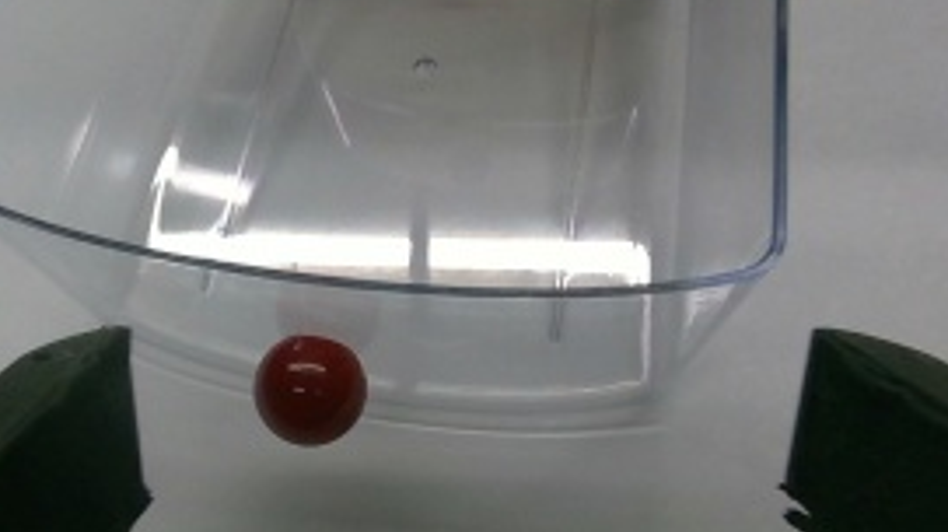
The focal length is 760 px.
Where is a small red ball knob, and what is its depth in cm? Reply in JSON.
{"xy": [306, 386], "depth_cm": 11.2}
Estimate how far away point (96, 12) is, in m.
0.218
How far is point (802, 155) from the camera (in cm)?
17.4
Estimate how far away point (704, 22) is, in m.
0.198
